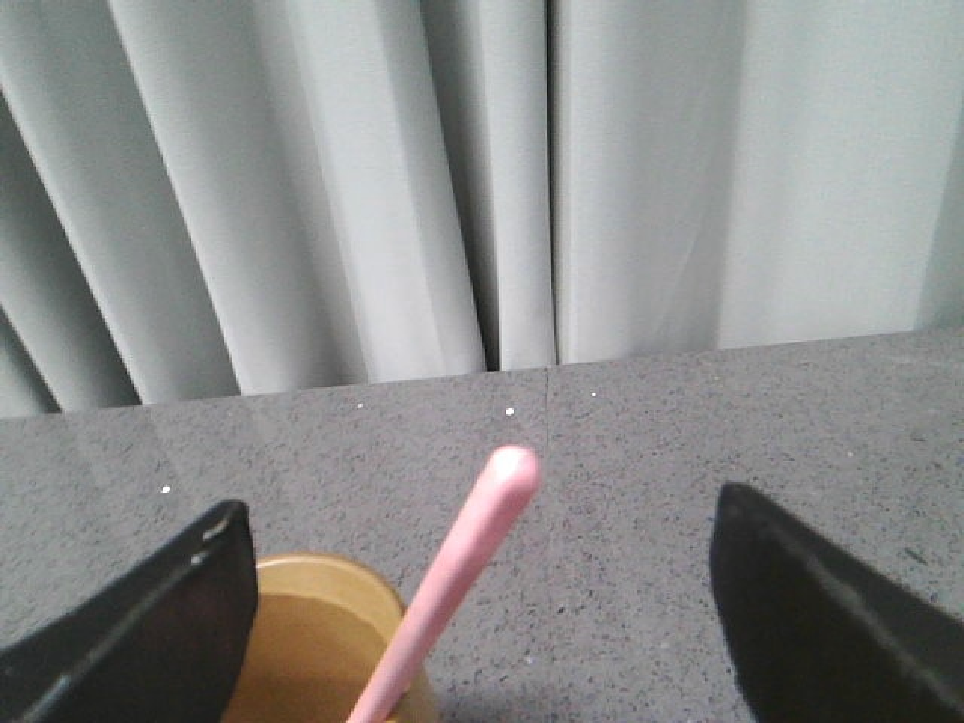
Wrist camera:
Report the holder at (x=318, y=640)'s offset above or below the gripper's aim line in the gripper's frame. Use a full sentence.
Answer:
Seen from the wrist camera, the holder at (x=318, y=640) sits off the gripper axis vertically, at 9.3 cm down.
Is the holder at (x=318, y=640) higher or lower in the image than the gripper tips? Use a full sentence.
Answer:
In the image, the holder at (x=318, y=640) appears lower than the gripper tips.
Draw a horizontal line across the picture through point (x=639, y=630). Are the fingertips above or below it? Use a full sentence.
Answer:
The fingertips appear above point (x=639, y=630) in the picture.
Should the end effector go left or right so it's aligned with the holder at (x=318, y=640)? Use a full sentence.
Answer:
The side of the gripper that the holder at (x=318, y=640) is on is the left.
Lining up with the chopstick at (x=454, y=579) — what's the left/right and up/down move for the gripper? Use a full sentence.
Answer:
Pointing the fingers straight at the chopstick at (x=454, y=579) calls for a shift of 0.7 cm left and 1.7 cm down.
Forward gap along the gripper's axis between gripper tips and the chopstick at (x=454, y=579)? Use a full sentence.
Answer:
Along the tool axis, the chopstick at (x=454, y=579) sits beyond the tool tip by 1.4 cm.
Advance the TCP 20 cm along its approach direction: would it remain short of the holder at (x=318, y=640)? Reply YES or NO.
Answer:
NO.
